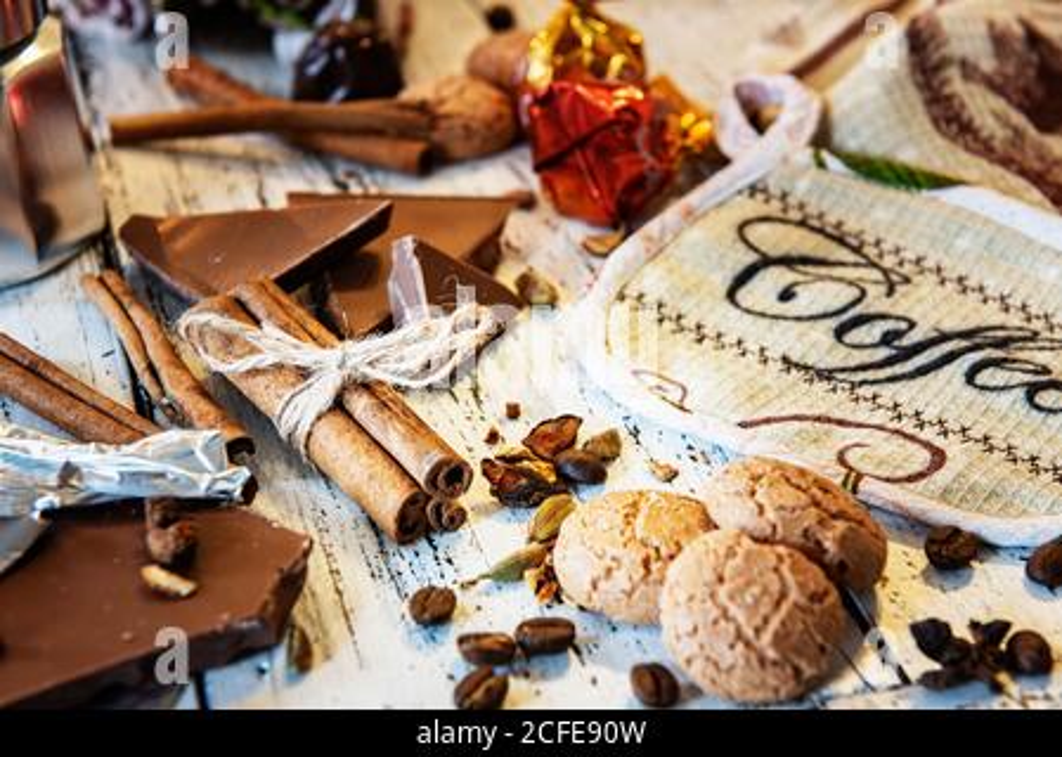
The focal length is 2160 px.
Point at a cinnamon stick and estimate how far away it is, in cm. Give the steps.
Pixel: (277, 119)
Opposite edges: (112, 126), (429, 114)
Size in the image = √((429 - 112)² + (126 - 114)²) = 317 px
Physical size ≈ 8.8 cm
Distance = focal length · physical size / size in the image = 2160 · 8.8 / 317 = 60.0 cm
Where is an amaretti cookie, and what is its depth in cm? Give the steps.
Pixel: (750, 618)
Opposite edges: (668, 573), (836, 661)
Size in the image = √((836 - 668)² + (661 - 573)²) = 190 px
Physical size ≈ 3.8 cm
Distance = focal length · physical size / size in the image = 2160 · 3.8 / 190 = 43.2 cm
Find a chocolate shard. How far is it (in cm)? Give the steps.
Pixel: (251, 244)
Opposite edges: (136, 256), (386, 228)
Size in the image = √((386 - 136)² + (256 - 228)²) = 252 px
Physical size ≈ 6.2 cm
Distance = focal length · physical size / size in the image = 2160 · 6.2 / 252 = 53.1 cm
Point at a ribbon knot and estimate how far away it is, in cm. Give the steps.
Pixel: (346, 360)
Opposite edges: (209, 367), (497, 327)
Size in the image = √((497 - 209)² + (367 - 327)²) = 291 px
Physical size ≈ 6.7 cm
Distance = focal length · physical size / size in the image = 2160 · 6.7 / 291 = 49.7 cm
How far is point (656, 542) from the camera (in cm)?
45.3
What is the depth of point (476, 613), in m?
0.461
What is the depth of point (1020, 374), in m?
0.509
